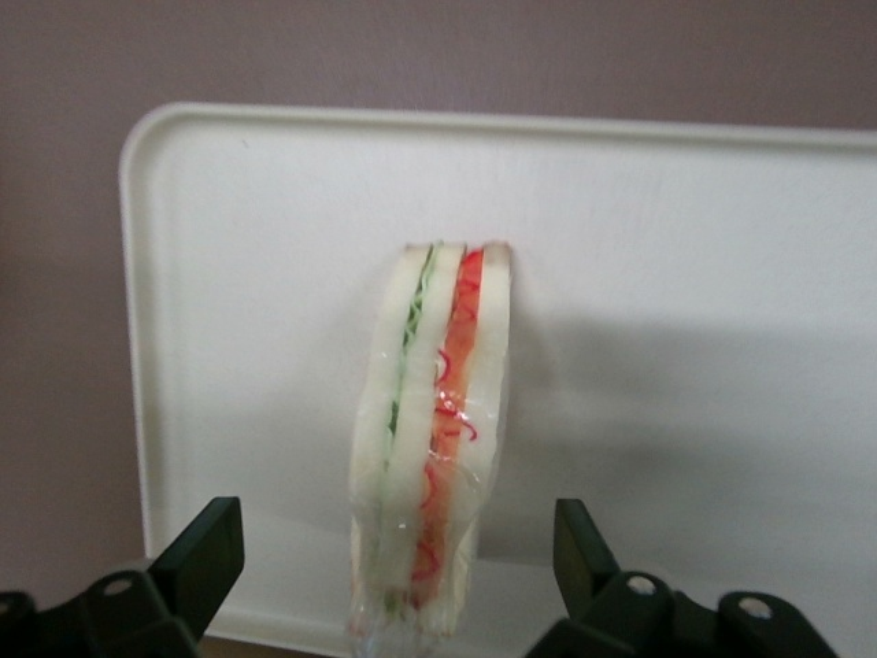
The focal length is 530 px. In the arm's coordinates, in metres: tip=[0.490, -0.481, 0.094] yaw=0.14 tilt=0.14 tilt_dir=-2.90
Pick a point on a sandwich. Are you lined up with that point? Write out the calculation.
Sandwich: pixel (430, 440)
Where the gripper would land: (402, 506)
Error right in the image: about 0.008 m
Error up in the image: about 0.020 m
Image right, in the arm's axes = (cos(yaw), sin(yaw)) = (cos(0.14), sin(0.14)) = (0.990, 0.140)
Image up, in the arm's axes = (-sin(yaw), cos(yaw)) = (-0.140, 0.990)
Move = error right * image right + error up * image up = 0.008 * (0.990, 0.140) + 0.020 * (-0.140, 0.990) = (0.005, 0.021) m
New position = tip + move = (0.490, -0.481) + (0.005, 0.021) = (0.495, -0.460) m
Length of the move = sqrt(0.005^2 + 0.021^2) = 0.022 m
Lined up (within 0.02 m)? 0.022 >= 0.02, so no
